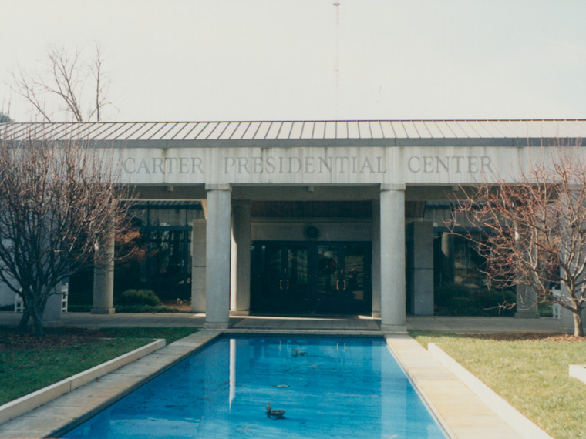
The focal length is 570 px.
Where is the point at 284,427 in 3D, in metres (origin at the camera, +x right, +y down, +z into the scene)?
(-0.12, 2.77, 7.52)

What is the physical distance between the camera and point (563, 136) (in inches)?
639

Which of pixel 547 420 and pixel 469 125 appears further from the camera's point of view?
pixel 469 125

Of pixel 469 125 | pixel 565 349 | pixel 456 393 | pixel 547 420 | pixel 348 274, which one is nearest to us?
pixel 547 420

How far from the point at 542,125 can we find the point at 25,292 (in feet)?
50.9

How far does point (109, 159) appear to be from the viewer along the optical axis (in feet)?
51.7

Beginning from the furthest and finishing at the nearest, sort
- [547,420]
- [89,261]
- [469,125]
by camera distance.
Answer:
[469,125]
[89,261]
[547,420]

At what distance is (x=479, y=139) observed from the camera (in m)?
15.5

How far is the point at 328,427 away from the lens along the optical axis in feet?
24.7

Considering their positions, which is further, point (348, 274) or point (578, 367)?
point (348, 274)

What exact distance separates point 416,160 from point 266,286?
28.8 feet

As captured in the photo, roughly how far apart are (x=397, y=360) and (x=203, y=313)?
35.9 feet

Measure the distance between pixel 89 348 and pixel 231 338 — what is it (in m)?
4.23

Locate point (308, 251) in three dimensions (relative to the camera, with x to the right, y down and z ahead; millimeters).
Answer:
(581, 1239, 21945)

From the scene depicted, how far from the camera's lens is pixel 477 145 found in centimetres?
1558

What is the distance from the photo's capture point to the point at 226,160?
16.1 metres

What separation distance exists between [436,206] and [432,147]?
7.30 meters

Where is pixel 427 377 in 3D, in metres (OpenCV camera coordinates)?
(2.33, 2.74, 9.84)

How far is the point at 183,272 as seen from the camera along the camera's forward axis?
82.0 feet

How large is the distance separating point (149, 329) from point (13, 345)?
4307mm

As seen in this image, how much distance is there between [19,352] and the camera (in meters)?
11.4

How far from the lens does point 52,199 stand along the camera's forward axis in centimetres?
1283

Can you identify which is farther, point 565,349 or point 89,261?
point 89,261
